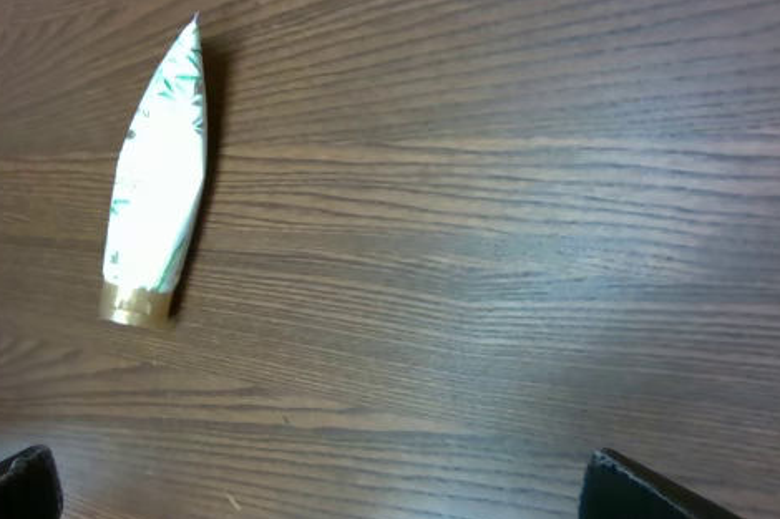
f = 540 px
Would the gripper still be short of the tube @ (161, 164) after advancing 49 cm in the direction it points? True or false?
False.
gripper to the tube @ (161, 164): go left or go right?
left
